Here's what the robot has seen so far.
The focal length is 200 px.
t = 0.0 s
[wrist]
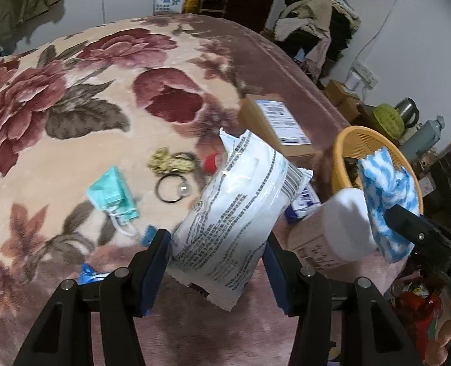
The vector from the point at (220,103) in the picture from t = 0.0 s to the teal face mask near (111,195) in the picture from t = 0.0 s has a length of 13.1 inches.
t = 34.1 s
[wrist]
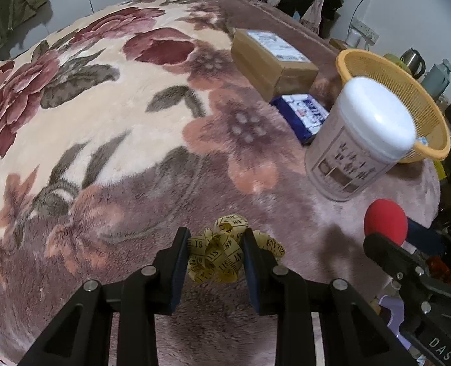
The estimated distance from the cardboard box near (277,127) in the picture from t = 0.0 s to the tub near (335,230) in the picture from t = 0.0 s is 8.9 inches.
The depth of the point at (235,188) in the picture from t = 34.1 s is 9.6 inches.
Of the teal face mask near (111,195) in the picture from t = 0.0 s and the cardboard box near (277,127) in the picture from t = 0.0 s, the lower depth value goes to the teal face mask.
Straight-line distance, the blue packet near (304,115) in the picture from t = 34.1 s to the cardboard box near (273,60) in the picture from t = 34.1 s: 4.0 inches.
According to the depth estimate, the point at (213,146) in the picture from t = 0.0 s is 15.5 inches from the camera.
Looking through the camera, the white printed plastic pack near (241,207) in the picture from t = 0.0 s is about 3.7 inches away.
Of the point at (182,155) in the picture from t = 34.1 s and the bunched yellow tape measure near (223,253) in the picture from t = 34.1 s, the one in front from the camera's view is the bunched yellow tape measure near (223,253) in the picture from t = 34.1 s.
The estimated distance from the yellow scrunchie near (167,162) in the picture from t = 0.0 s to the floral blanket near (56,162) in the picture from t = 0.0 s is 10.5 inches.
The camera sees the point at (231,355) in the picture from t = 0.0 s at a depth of 8.4 inches.
